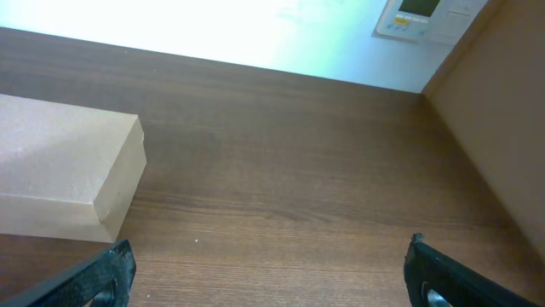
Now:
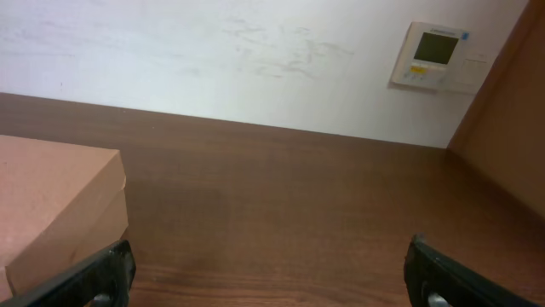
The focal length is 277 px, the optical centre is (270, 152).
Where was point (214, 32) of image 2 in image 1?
out of view
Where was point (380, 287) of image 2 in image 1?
[324, 211]
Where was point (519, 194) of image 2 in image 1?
[463, 140]
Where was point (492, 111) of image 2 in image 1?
[464, 64]
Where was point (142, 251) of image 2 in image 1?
[159, 182]
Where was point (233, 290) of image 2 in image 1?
[223, 210]
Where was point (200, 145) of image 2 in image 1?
[197, 89]
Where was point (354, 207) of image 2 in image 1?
[320, 150]
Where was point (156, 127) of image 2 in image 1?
[157, 70]
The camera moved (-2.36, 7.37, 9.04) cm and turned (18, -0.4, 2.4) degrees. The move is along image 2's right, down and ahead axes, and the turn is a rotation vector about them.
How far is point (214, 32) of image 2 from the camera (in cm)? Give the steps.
Match in image 1: out of view, so can't triangulate
Depth by eye ≈ 53.1 cm
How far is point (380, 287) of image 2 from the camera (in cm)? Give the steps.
Match in image 1: (324, 211)
Lens distortion: small
Corrected for the turn = (324, 211) rotated by (-18, 0.4, -2.4) degrees = (338, 309)
Parallax in x = 338 − 380 = -42 px
Pixels from centre = 338 − 270 = 68 px
Depth = (focal length × move right − pixels from centre × move ahead) ÷ parallax = (277 × (-2.36) − 68 × 9.04) ÷ (-42) = (-653.72 − 614.72) ÷ (-42) = -1268.44 ÷ (-42) = 30.2 cm
